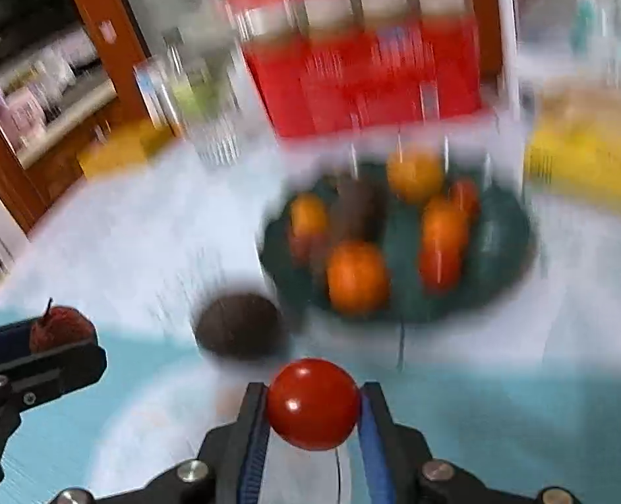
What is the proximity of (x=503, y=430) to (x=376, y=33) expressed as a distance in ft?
1.379

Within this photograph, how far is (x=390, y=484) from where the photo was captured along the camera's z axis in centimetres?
7.4

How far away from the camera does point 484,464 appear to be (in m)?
0.199

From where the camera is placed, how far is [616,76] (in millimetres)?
322

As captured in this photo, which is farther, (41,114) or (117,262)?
(41,114)

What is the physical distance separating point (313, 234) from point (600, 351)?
0.252 meters

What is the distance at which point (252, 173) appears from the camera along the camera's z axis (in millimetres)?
527

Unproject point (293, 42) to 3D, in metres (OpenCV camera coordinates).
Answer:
(-0.021, -0.253, 0.438)

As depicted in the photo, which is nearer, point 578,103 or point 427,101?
point 578,103

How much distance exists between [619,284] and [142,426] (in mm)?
403

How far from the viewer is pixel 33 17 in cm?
153.8

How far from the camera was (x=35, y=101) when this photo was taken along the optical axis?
128.4 cm

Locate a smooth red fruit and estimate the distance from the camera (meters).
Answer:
(312,404), 0.106 meters

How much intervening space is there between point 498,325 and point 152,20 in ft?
2.604

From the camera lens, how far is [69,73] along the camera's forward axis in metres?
1.520

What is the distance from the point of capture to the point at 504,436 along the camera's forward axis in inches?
8.17

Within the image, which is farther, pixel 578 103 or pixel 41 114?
pixel 41 114

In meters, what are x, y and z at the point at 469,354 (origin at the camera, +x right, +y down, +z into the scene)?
(0.110, 0.069, 0.258)
